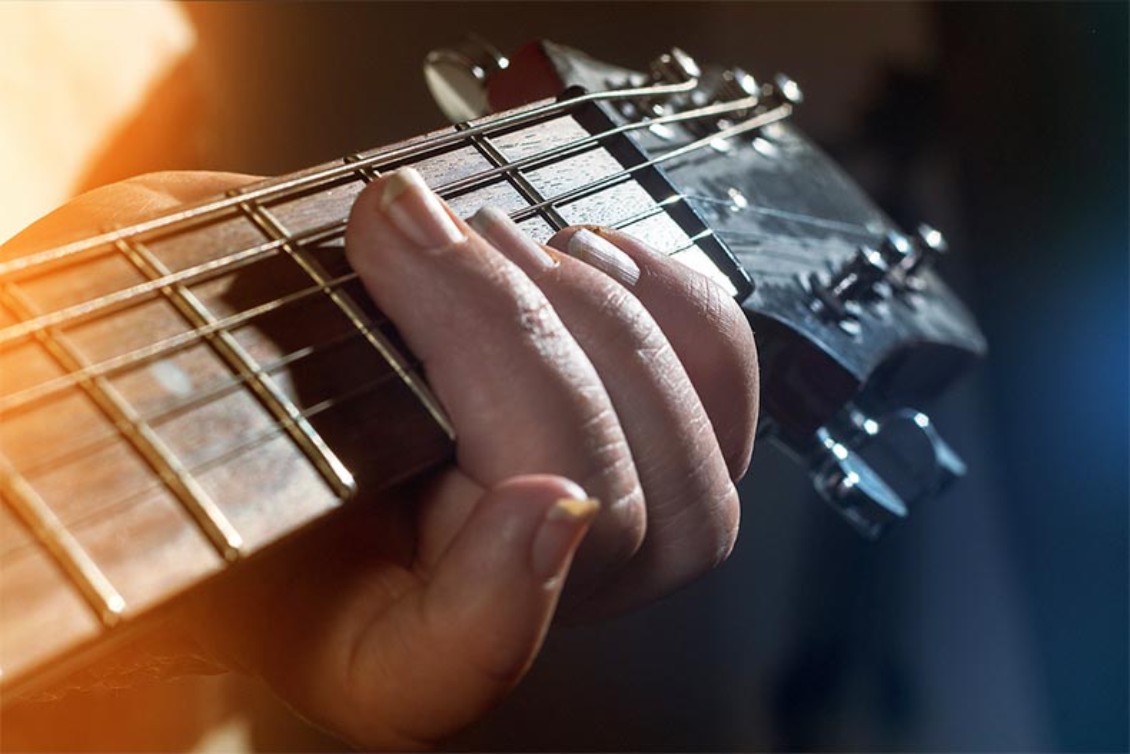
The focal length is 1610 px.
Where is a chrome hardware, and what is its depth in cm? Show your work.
Location: (880, 465)
Opposite edges: (813, 475), (957, 457)
Apparent span = √((957 - 813)² + (475 - 457)²) = 145 px
Real span ≈ 3.0 cm
Distance from the camera = focal length × real span / apparent span = 1610 × 3.0 / 145 = 33.3 cm
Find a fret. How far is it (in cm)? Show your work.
Location: (249, 372)
Opposite edges: (123, 241), (355, 490)
Apparent span = √((355 - 123)² + (490 - 241)²) = 340 px
Real span ≈ 4.3 cm
Distance from the camera = focal length × real span / apparent span = 1610 × 4.3 / 340 = 20.4 cm
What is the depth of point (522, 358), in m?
0.21
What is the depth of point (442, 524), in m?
0.22
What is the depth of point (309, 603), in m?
0.22
